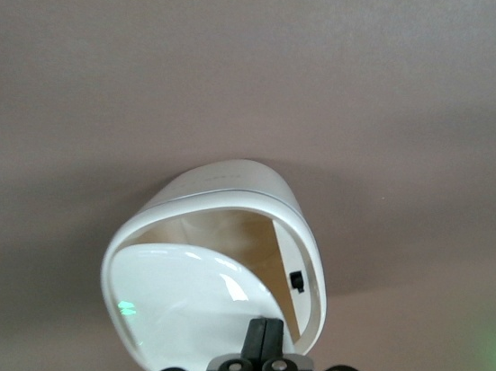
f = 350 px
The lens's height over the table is 30.9 cm.
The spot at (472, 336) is 0.0 cm above the table.
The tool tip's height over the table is 18.1 cm.
